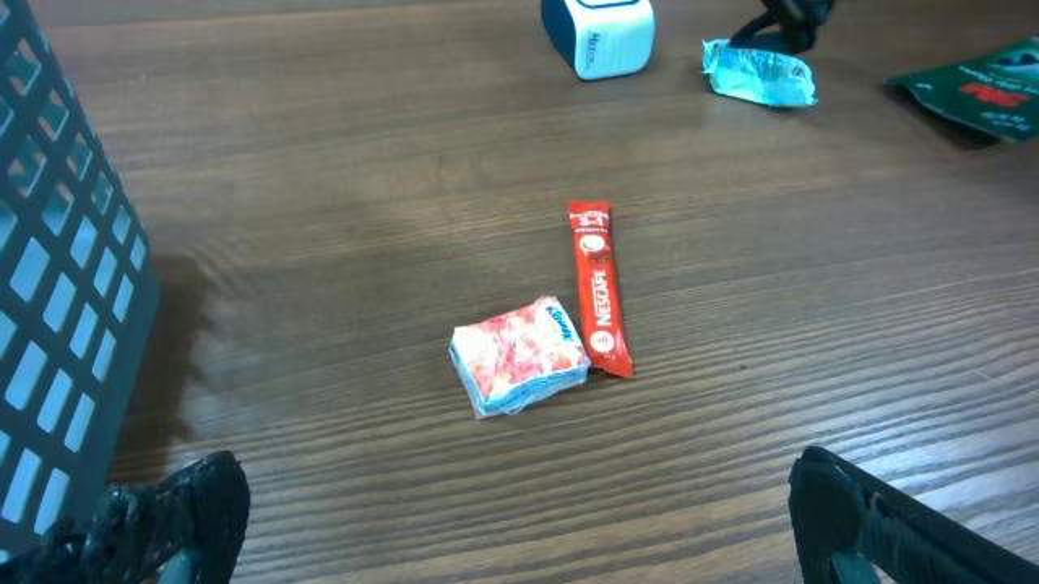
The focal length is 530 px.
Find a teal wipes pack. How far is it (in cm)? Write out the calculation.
Position in the image: (758, 75)
Opposite edges: (703, 62), (814, 89)
Apparent size = √((814 - 703)² + (89 - 62)²) = 114 px
Actual size ≈ 11.0 cm
Depth = focal length × actual size / apparent size = 530 × 11.0 / 114 = 51.1 cm
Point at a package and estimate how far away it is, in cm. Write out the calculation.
Position in the image: (517, 354)
Opposite edges: (463, 380), (576, 330)
Apparent size = √((576 - 463)² + (380 - 330)²) = 124 px
Actual size ≈ 7.2 cm
Depth = focal length × actual size / apparent size = 530 × 7.2 / 124 = 30.8 cm
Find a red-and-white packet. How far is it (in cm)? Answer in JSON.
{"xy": [590, 211], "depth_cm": 40.7}
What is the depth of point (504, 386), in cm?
29.3
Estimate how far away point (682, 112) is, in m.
0.51
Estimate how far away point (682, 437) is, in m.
0.31
